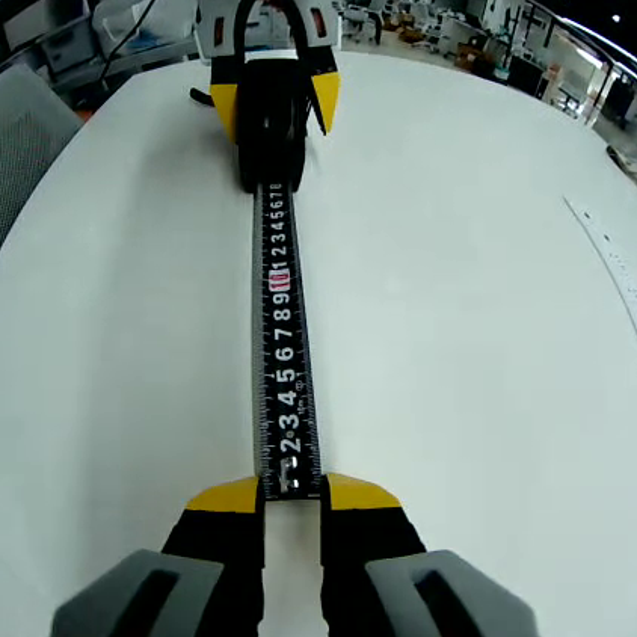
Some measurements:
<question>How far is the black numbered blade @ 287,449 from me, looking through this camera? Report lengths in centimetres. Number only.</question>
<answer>12.0</answer>
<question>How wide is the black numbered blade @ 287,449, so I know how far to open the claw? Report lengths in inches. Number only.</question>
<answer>0.9</answer>
